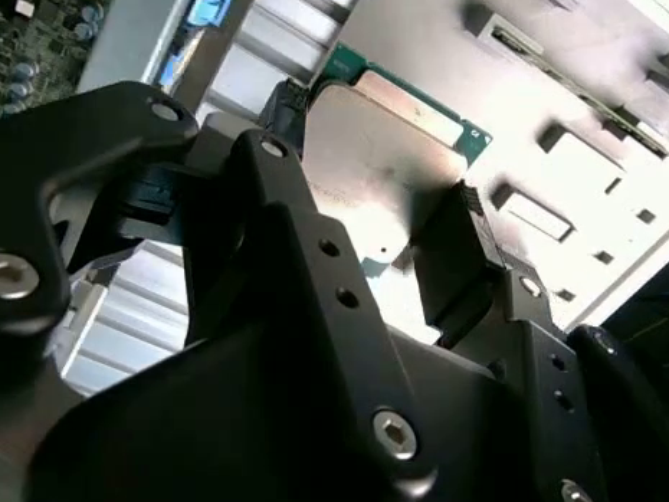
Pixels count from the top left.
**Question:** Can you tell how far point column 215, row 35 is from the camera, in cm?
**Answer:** It's about 30.8 centimeters away.

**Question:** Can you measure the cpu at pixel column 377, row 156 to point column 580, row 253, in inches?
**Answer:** They're about 12.3 inches apart.

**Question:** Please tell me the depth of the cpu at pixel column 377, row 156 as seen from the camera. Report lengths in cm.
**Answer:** Close to 14.8 centimeters.

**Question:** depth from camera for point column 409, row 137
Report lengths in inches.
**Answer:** I'd estimate 5.7 inches.

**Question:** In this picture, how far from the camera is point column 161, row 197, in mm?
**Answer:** Around 106 millimeters.

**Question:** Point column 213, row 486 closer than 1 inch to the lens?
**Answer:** no

